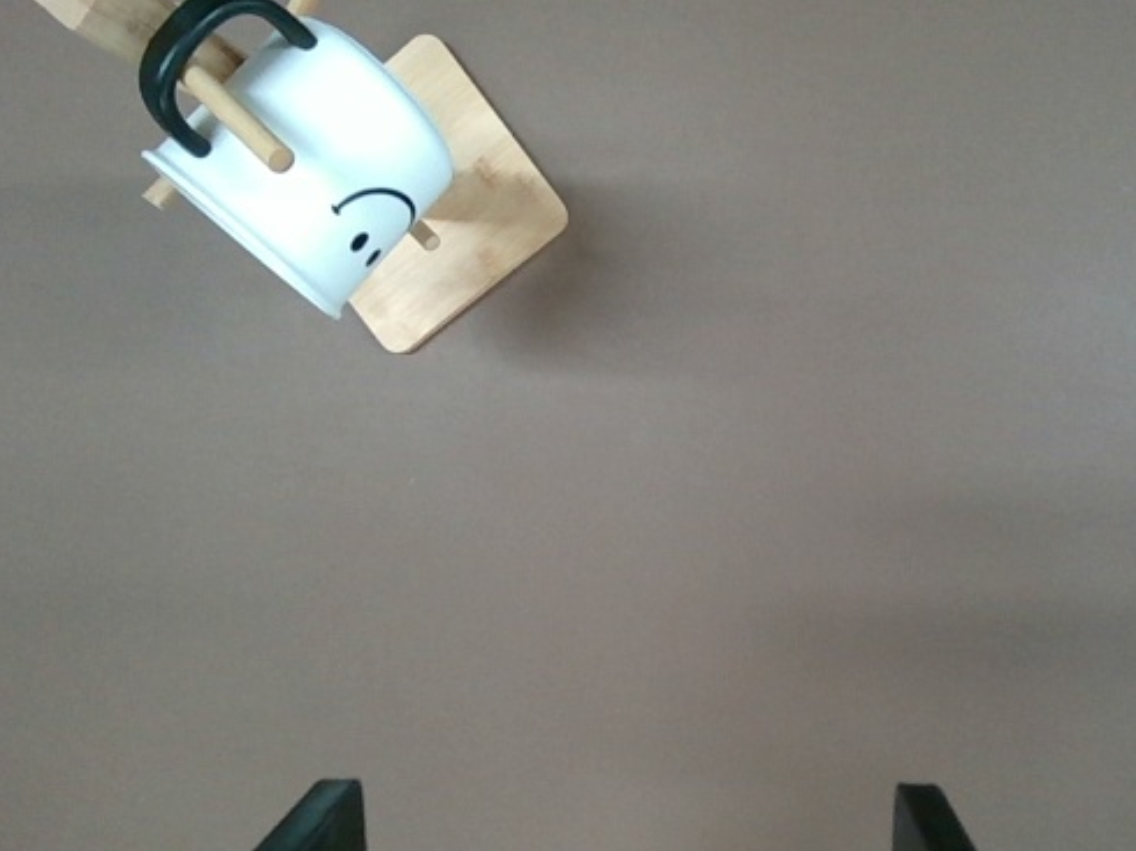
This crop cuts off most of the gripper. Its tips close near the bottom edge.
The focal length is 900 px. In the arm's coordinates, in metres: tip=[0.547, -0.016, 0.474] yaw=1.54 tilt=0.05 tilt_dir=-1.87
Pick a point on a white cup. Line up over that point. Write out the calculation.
White cup: at (321, 221)
Where the gripper would land: (705, 528)
Offset right in the image ≈ -0.138 m
Offset up in the image ≈ 0.157 m
Image right, in the arm's axes = (cos(yaw), sin(yaw)) = (cos(1.54), sin(1.54)) = (0.031, 1.000)
Image up, in the arm's axes = (-sin(yaw), cos(yaw)) = (-1.000, 0.031)
Move = offset right × image right + offset up × image up = -0.138 × (0.031, 1.000) + 0.157 × (-1.000, 0.031) = (-0.161, -0.133) m
New position = tip + move = (0.547, -0.016) + (-0.161, -0.133) = (0.386, -0.149) m
Length of the move = √((-0.161)² + (-0.133)²) = 0.209 m
Lined up before moving (within 0.02 m)? 0.209 ≥ 0.02, so no
